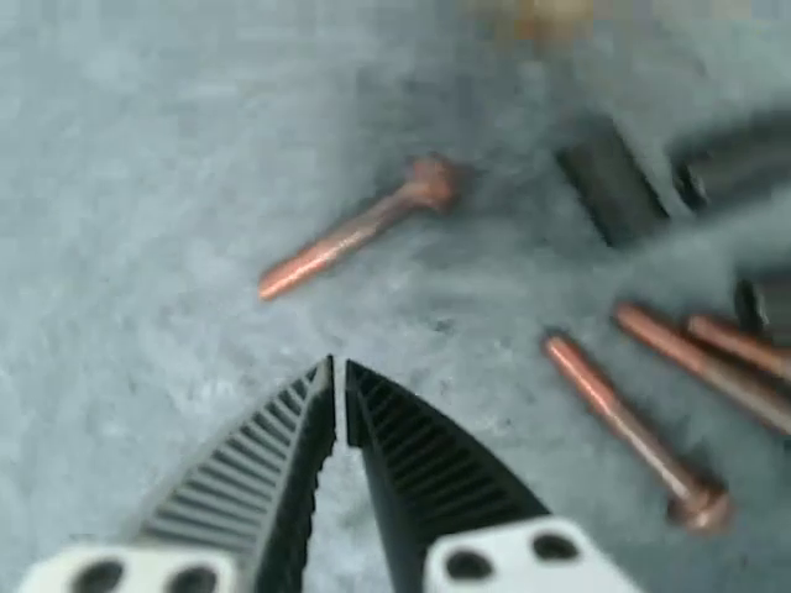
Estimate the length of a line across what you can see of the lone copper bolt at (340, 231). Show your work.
Physical span ≈ 7.3 cm
Opposite edges: (266, 271), (457, 170)
Span in the image = √((457 − 266)² + (271 − 170)²) = 216 px
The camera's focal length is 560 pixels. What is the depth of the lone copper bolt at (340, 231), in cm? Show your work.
Distance = focal length × physical span / span in the image = 560 × 7.3 / 216 = 18.9 cm
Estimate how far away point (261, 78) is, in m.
0.184
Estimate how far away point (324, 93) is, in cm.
18.1
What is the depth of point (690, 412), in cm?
17.4
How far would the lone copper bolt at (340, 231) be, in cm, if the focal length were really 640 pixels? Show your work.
Distance = focal length × physical span / span in the image = 640 × 7.3 / 216 = 21.6 cm
